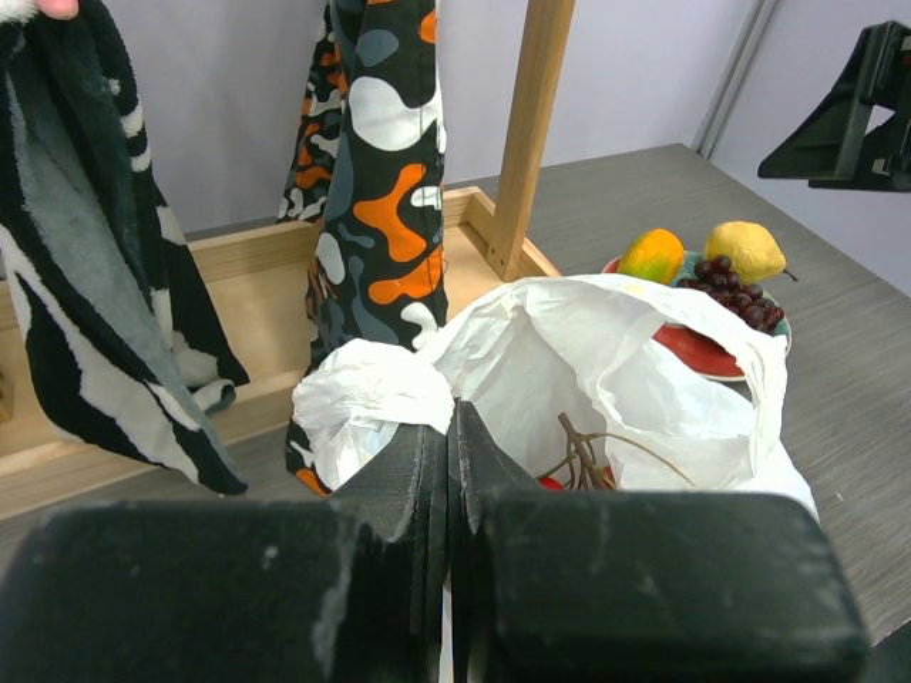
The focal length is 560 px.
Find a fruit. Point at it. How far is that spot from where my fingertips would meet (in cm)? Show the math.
Where the fingertips would meet: at (444, 413), depth ≈ 14.9 cm
Fruit: at (656, 255), depth ≈ 61.5 cm
Ahead = object depth − fingertip depth = 61.5 − 14.9 = 46.6 cm
Right of the fingertips ≈ 22.4 cm
Down from the fingertips ≈ -11.7 cm
Straight-line distance = √(ahead² + right² + down²) = √(46.6² + 22.4² + (-11.7)²) = 53.0 cm
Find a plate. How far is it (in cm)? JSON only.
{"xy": [703, 356], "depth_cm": 58.9}
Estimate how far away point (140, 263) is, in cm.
27.8
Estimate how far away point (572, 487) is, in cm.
41.5
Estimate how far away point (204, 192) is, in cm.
66.9
